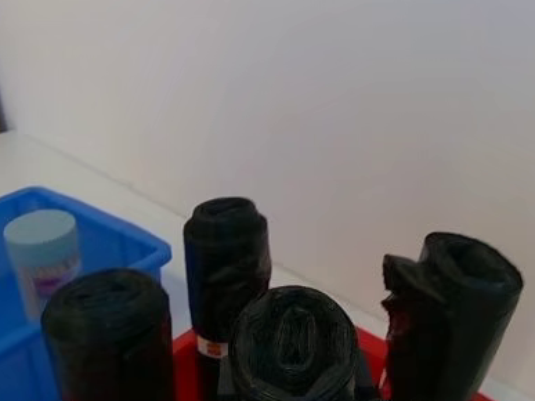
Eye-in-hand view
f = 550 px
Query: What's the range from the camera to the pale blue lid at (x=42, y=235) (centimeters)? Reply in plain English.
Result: The camera sees the pale blue lid at (x=42, y=235) at a depth of 38.5 cm.
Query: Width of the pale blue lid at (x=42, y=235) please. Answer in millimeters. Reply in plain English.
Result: Edge to edge, the pale blue lid at (x=42, y=235) spans 48 mm.
